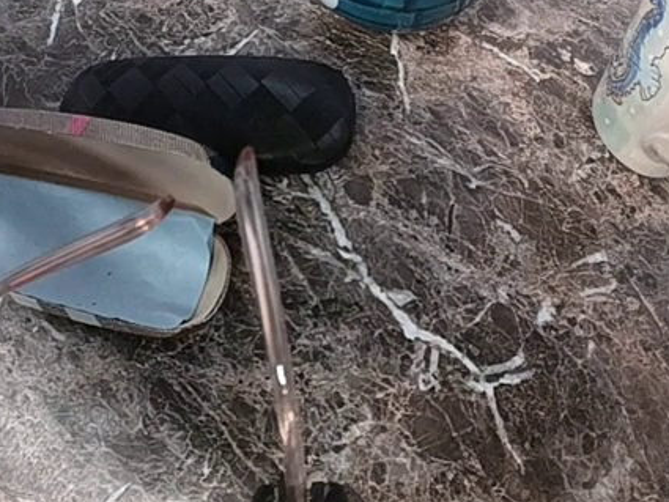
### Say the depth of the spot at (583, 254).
I'd say 10.6in.

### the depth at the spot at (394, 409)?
9.6in from the camera.

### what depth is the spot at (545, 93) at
Approximately 11.8in.

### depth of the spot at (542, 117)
Depth: 11.6in.

